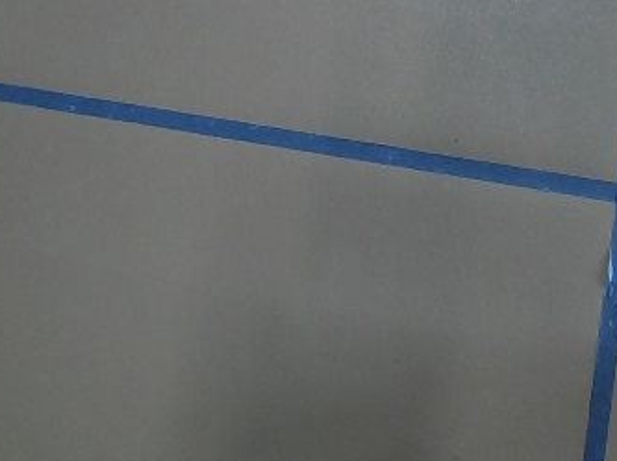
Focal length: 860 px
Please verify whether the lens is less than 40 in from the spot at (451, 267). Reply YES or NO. YES
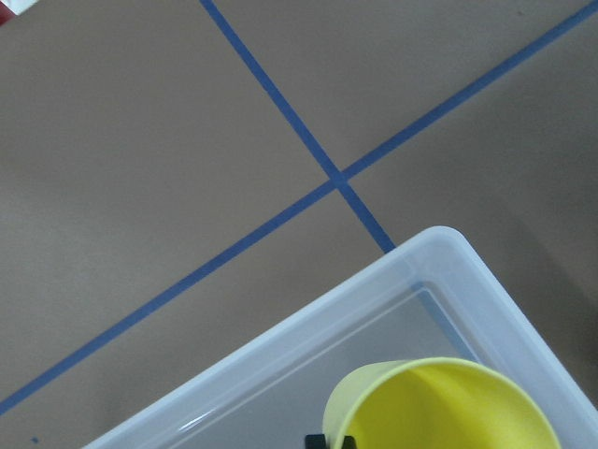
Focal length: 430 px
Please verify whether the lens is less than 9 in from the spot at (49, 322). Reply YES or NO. NO
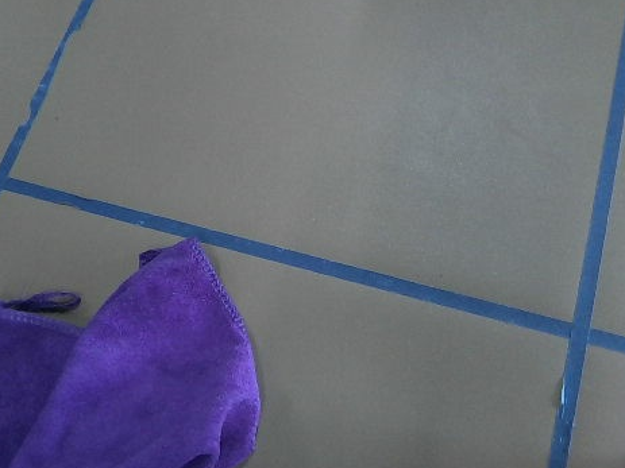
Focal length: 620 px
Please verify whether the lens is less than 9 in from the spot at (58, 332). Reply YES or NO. NO
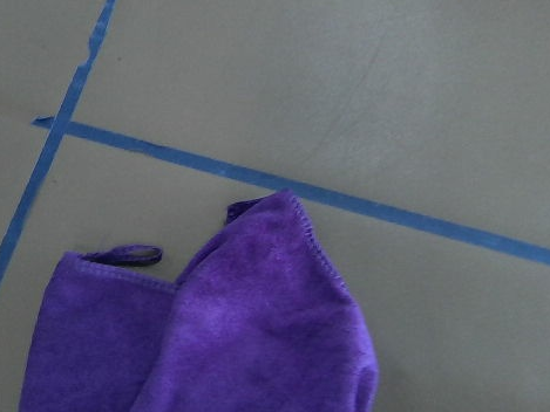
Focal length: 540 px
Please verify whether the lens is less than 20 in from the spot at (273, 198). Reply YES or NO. YES
